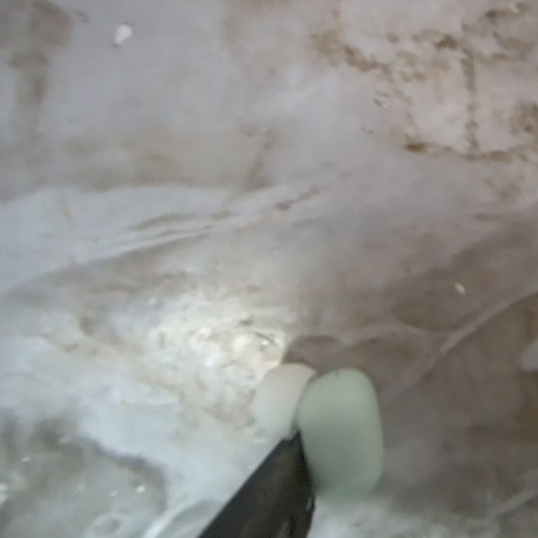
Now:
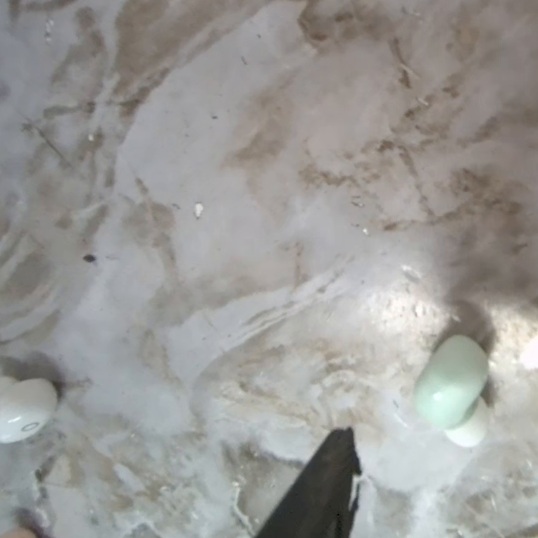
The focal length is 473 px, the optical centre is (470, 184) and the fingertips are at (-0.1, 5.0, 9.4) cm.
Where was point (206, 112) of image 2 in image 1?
out of view
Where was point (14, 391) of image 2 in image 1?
out of view
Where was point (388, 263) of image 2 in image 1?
[395, 193]
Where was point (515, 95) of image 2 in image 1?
out of view
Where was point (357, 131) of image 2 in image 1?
[416, 11]
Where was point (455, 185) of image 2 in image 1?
[517, 120]
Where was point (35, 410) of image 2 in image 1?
out of view
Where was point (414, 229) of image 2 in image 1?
[446, 158]
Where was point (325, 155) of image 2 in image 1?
[360, 26]
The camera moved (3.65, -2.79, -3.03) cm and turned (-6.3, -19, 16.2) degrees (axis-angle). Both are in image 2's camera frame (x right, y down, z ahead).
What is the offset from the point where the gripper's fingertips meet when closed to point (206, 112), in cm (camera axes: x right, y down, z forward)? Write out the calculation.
Match in image 1: out of view, so can't triangulate
Estimated depth ≈ 12.3 cm
Right of the camera = (x - centre x) * depth / focal length = (206 - 470) * 12.3 / 473 = -6.9 cm
Down from the camera = (y - centre y) * depth / focal length = (112 - 184) * 12.3 / 473 = -1.9 cm
From the fingertips = (right, down, depth) - fingertips = (-6.9, -1.9, 12.3) - (-0.1, 5.0, 9.4) = (-6.8, -6.9, 2.9) cm
Between the fingers? no
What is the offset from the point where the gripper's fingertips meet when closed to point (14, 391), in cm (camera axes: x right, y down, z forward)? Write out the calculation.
Match in image 1: out of view, so can't triangulate
Estimated depth ≈ 15.0 cm
Right of the camera ≈ -14.5 cm
Down from the camera ≈ 6.2 cm
From the fingertips = (right, down, depth) - fingertips = (-14.5, 6.2, 15.0) - (-0.1, 5.0, 9.4) = (-14.4, 1.2, 5.6) cm
Between the fingers? no
